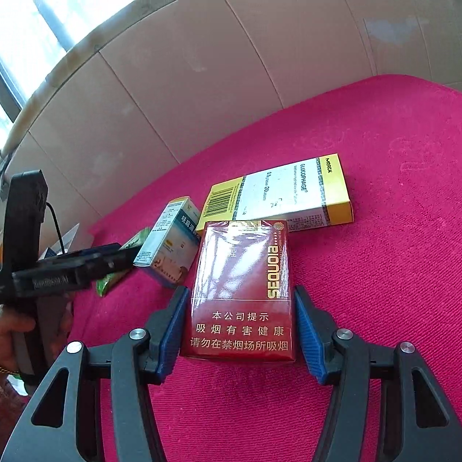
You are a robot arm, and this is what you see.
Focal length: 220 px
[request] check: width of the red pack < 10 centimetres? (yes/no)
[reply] yes
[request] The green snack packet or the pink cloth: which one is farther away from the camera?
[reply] It would be the green snack packet.
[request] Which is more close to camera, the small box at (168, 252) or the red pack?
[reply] The nearer one is the red pack.
